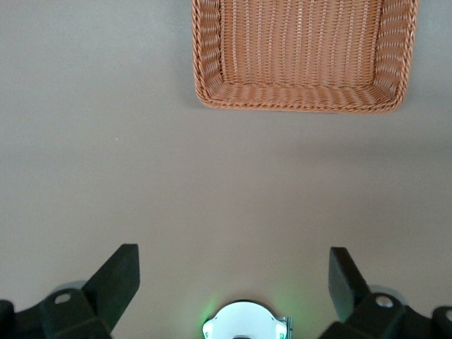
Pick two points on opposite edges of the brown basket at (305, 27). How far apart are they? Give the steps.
Physical size ≈ 34.1 cm
Opposite edges: (193, 25), (414, 31)
Size in pixels = √((414 − 193)² + (31 − 25)²) = 221 px
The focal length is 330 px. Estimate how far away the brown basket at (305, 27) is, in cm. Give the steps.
Depth = focal length × physical size / size in pixels = 330 × 34.1 / 221 = 50.9 cm
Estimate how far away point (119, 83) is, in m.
0.586
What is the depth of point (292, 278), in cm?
69.0
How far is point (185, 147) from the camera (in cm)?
61.7
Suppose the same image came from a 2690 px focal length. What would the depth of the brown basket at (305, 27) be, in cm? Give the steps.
Depth = focal length × physical size / size in pixels = 2690 × 34.1 / 221 = 415.1 cm
